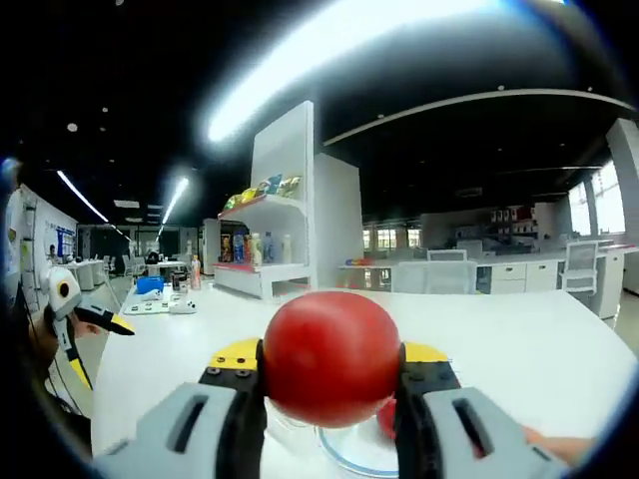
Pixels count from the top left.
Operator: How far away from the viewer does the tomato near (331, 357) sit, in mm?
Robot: It's about 71 millimetres away.
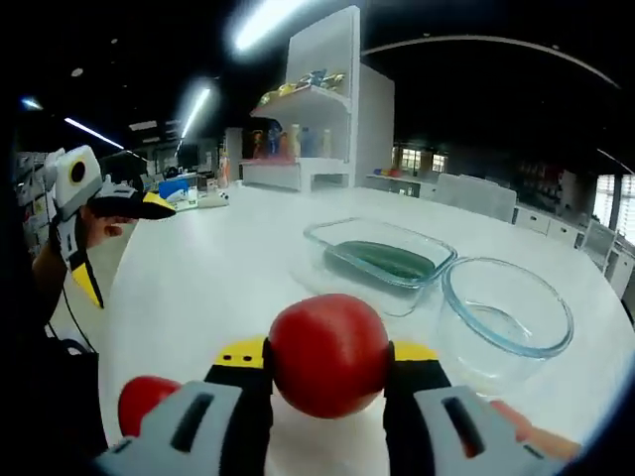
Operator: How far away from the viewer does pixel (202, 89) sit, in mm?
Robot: It's about 3031 millimetres away.
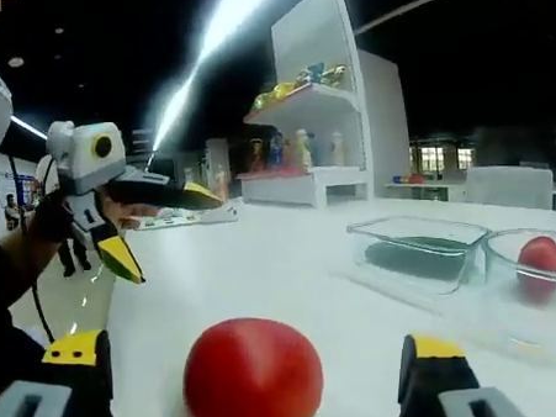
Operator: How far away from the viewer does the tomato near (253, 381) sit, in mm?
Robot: It's about 89 millimetres away.
